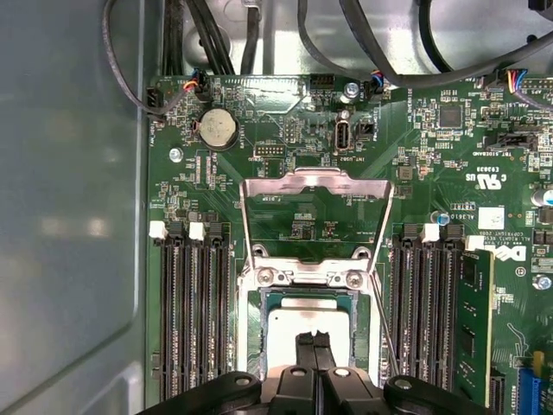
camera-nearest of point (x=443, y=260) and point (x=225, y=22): Point (x=443, y=260)
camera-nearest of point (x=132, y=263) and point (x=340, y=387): Point (x=340, y=387)
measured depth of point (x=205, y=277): 18.4 cm
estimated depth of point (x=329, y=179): 17.6 cm
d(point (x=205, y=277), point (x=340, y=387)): 10.3 cm
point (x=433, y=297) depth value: 17.7 cm
